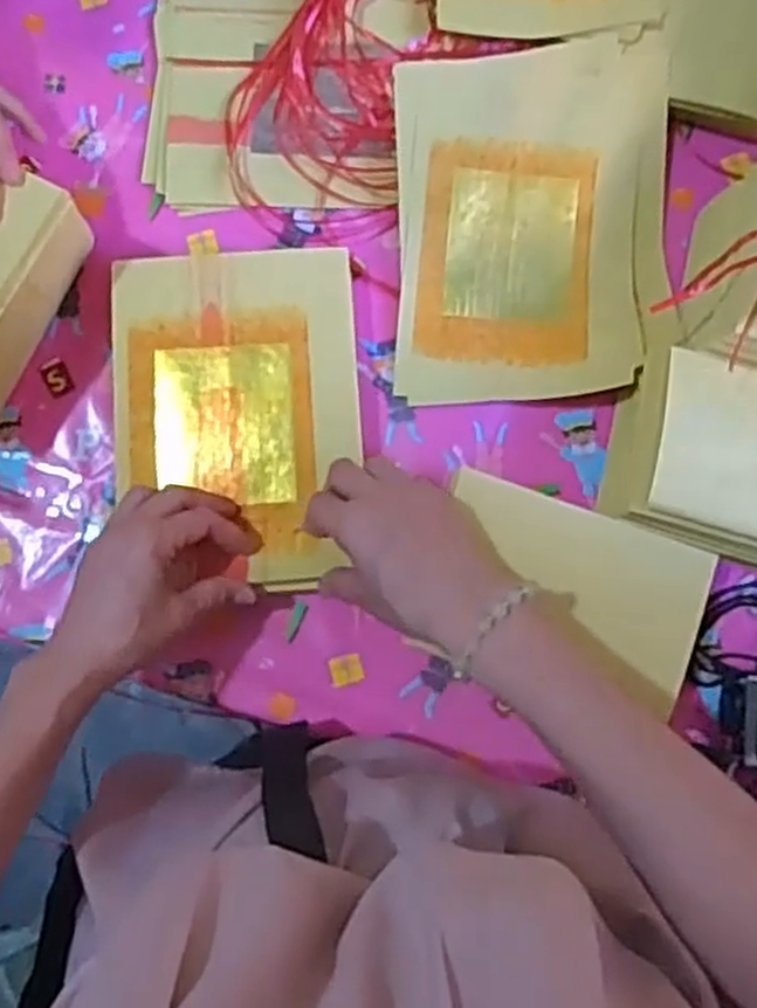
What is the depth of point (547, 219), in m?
0.619
